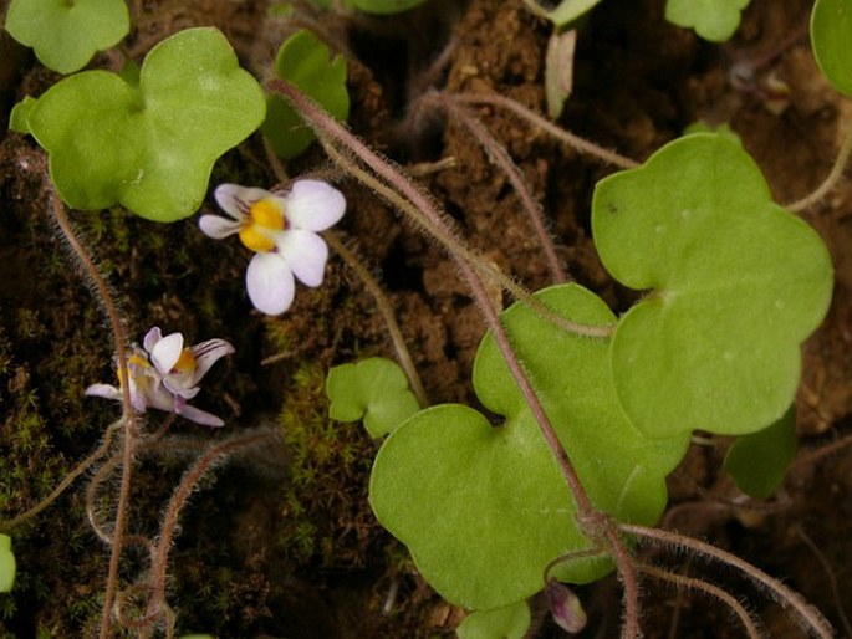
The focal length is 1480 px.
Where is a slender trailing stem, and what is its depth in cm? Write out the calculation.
Pixel: (126, 405)
Opposite edges: (51, 189), (107, 637)
Apparent span = sqrt((107 - 51)^2 + (637 - 189)^2) = 451 px
Physical span: about 3.1 cm
Depth = focal length * physical span / apparent span = 1480 * 3.1 / 451 = 10.2 cm
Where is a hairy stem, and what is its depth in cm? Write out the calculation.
Pixel: (462, 249)
Opposite edges: (317, 134), (608, 336)
Apparent span = sqrt((608 - 317)^2 + (336 - 134)^2) = 354 px
Physical span: about 2.4 cm
Depth = focal length * physical span / apparent span = 1480 * 2.4 / 354 = 10.0 cm
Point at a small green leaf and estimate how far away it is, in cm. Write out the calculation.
Pixel: (511, 469)
Opposite edges: (424, 576), (613, 317)
Apparent span = sqrt((613 - 424)^2 + (576 - 317)^2) = 321 px
Physical span: about 2.2 cm
Depth = focal length * physical span / apparent span = 1480 * 2.2 / 321 = 10.1 cm
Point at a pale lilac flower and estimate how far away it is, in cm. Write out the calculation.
Pixel: (167, 376)
Opposite edges: (86, 392), (233, 351)
Apparent span = sqrt((233 - 86)^2 + (392 - 351)^2) = 153 px
Physical span: about 1.1 cm
Depth = focal length * physical span / apparent span = 1480 * 1.1 / 153 = 10.6 cm
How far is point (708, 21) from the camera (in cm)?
11.7
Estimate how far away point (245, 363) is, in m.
0.113
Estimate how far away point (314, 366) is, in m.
0.113
